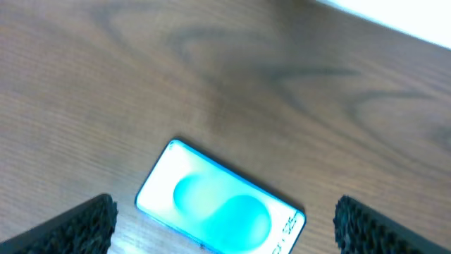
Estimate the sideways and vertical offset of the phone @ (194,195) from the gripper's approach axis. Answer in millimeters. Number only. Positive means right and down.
(-31, 84)
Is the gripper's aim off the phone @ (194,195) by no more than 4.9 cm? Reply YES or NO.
NO
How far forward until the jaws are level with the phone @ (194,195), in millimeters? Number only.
99
